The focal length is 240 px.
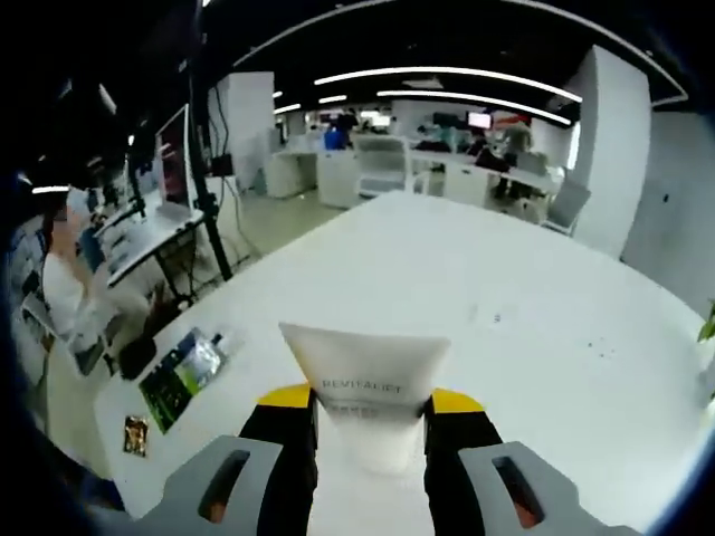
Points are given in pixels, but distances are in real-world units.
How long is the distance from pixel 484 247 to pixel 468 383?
382 millimetres

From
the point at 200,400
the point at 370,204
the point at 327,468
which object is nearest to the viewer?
the point at 327,468

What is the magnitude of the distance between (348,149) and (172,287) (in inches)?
87.16

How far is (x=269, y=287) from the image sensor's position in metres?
0.405

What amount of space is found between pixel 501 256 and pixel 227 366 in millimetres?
581

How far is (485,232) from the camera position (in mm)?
603

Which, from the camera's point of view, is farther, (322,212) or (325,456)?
(322,212)

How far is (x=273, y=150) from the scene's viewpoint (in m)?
2.970

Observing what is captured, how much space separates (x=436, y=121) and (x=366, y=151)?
3069mm

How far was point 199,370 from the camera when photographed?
0.248 metres

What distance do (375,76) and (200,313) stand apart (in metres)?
4.923

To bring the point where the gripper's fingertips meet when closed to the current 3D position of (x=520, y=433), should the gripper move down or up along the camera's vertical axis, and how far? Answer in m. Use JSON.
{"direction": "down", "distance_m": 0.120}

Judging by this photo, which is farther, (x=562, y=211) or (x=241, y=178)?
(x=241, y=178)

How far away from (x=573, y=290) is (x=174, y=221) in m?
0.895

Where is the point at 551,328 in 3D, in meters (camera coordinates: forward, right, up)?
(0.312, 0.304, -0.083)

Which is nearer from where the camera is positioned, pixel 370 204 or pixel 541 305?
pixel 541 305

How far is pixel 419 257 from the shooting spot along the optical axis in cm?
48.8

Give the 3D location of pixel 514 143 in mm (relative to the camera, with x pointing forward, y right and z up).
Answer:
(2610, 2100, 2018)

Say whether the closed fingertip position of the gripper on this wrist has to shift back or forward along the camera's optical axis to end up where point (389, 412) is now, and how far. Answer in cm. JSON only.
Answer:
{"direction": "back", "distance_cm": 3.8}

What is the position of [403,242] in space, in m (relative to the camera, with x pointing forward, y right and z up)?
(0.542, 0.073, 0.086)

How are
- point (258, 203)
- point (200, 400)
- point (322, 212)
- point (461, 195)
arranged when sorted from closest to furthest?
point (200, 400) → point (461, 195) → point (322, 212) → point (258, 203)

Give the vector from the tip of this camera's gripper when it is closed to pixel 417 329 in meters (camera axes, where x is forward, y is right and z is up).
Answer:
(0.200, 0.053, -0.016)

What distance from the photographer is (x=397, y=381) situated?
0.262 feet

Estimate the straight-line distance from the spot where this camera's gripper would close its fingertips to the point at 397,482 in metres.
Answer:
0.144

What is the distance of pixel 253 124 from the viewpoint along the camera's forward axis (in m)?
2.857

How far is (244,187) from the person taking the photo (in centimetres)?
327.3

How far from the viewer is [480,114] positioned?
3.255 meters
